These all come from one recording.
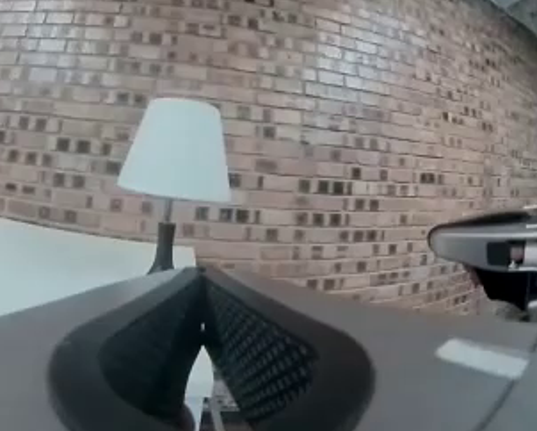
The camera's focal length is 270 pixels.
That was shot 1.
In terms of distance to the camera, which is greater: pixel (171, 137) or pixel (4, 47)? pixel (4, 47)
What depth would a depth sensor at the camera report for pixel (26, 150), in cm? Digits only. 65.0
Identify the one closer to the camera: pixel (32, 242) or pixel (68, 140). pixel (32, 242)
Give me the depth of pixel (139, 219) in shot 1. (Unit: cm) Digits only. 82.1
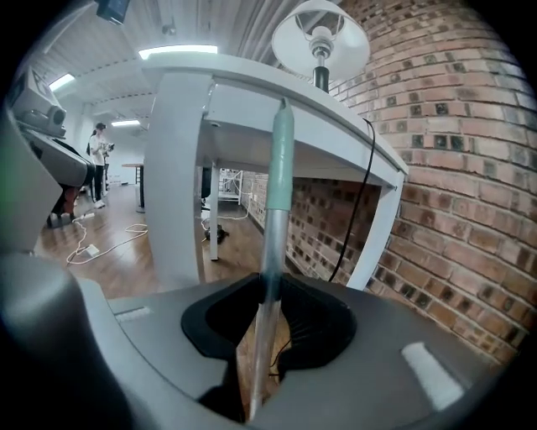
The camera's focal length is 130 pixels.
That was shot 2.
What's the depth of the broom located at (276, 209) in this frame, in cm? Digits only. 10.2
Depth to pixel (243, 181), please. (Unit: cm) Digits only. 264.6
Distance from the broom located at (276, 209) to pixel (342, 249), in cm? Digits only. 57.2
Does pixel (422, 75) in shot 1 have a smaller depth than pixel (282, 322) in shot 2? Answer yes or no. No.
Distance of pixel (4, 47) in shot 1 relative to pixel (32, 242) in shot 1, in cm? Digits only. 76.6
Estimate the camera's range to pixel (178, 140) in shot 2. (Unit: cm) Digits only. 8.8
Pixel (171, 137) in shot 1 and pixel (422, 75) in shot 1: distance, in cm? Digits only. 130.0
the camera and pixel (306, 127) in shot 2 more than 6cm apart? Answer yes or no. Yes.
